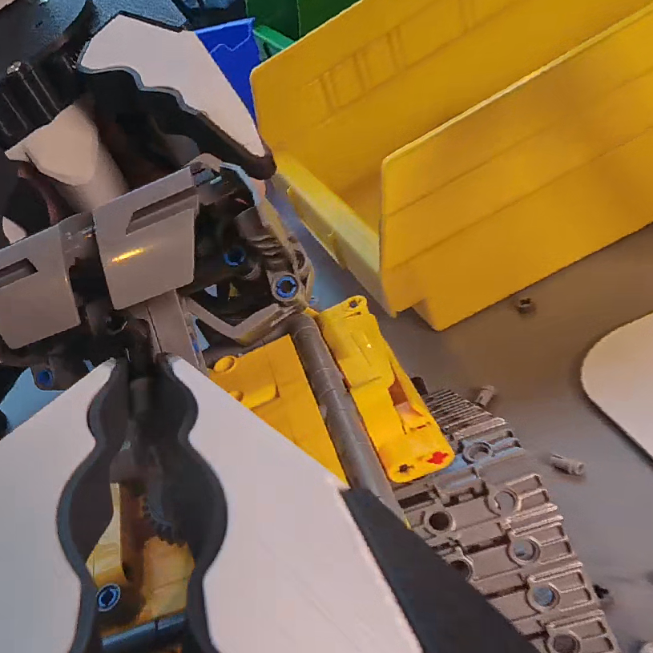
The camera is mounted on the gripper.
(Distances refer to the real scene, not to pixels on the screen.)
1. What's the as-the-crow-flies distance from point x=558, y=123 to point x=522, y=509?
18.4 centimeters.
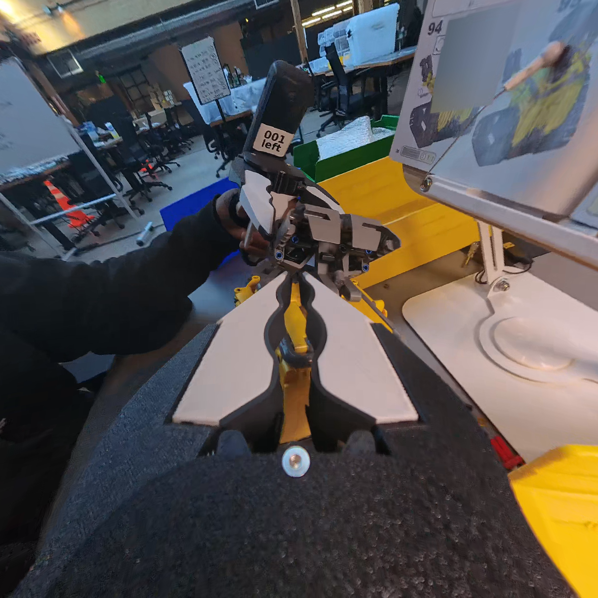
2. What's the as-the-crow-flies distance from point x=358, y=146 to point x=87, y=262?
321.7 centimeters.
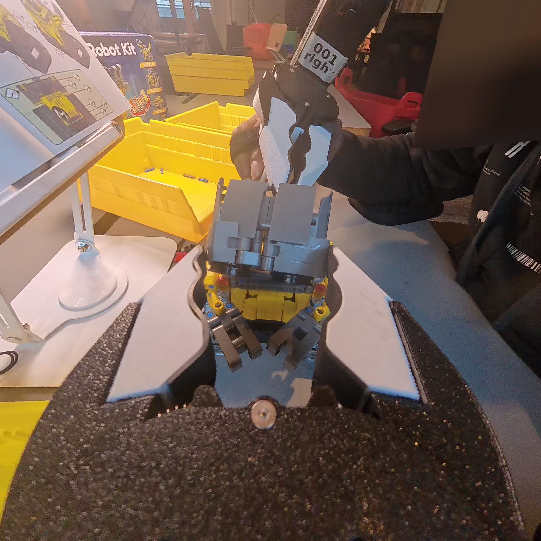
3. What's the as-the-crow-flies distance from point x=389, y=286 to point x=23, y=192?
38.2 centimeters.
